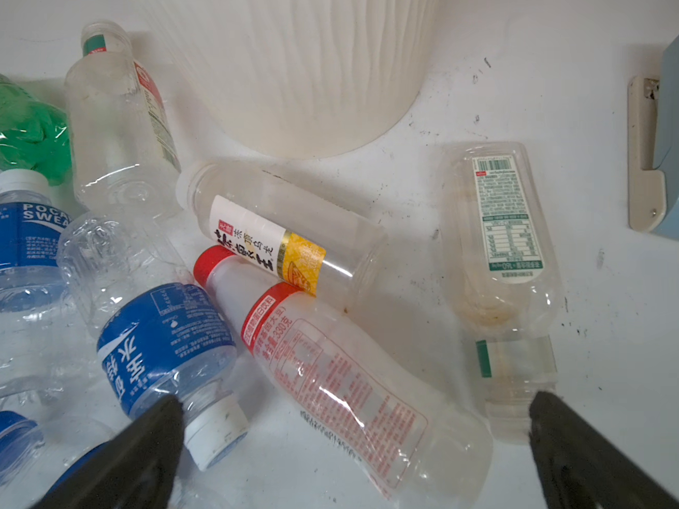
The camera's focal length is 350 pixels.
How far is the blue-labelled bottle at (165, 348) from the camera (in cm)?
20.3
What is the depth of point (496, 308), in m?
0.193
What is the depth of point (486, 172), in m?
0.218
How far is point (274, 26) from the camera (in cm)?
18.2
